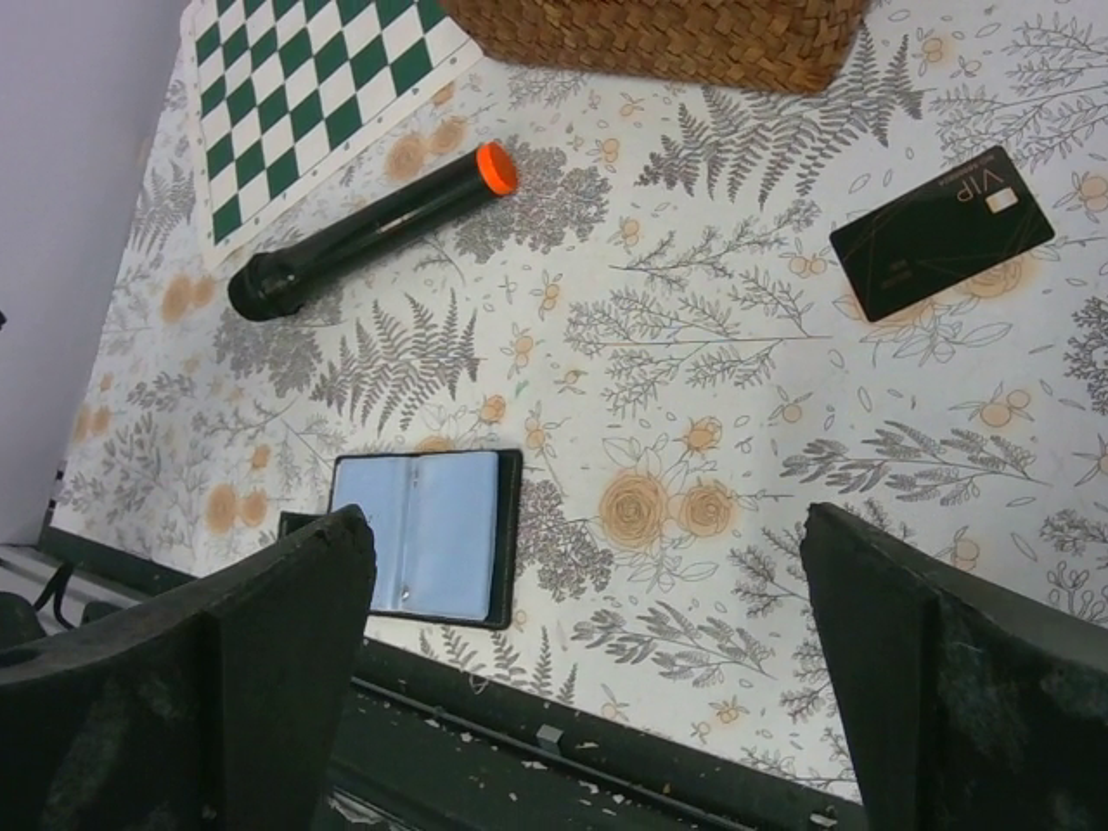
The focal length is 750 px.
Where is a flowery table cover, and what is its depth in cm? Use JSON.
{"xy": [1056, 423], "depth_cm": 30.9}
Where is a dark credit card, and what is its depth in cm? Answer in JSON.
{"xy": [965, 224], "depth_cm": 34.3}
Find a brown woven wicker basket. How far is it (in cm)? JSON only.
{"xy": [766, 44], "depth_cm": 36.2}
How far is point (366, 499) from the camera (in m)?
0.492
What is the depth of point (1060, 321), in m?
0.316
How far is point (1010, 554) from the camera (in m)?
0.309
